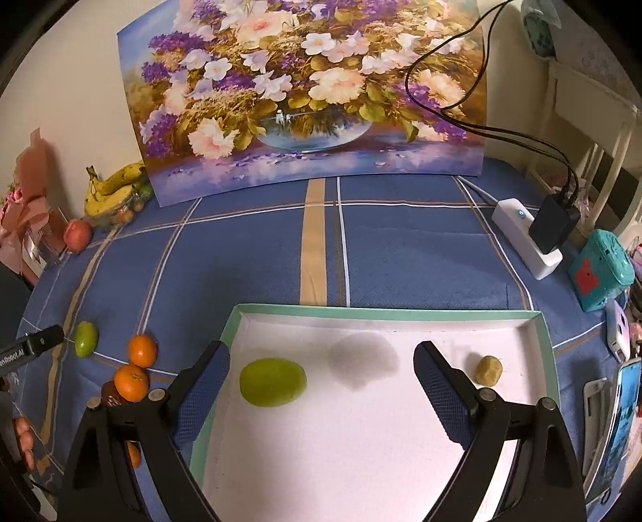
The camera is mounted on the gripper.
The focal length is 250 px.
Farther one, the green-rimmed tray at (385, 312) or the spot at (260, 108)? the spot at (260, 108)
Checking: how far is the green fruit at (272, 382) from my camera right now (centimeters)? 15.7 cm
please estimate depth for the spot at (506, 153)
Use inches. 14.1 in
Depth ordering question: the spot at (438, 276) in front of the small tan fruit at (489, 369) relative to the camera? no
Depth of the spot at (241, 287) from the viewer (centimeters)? 24.8 cm
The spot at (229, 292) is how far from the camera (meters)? 0.247 m
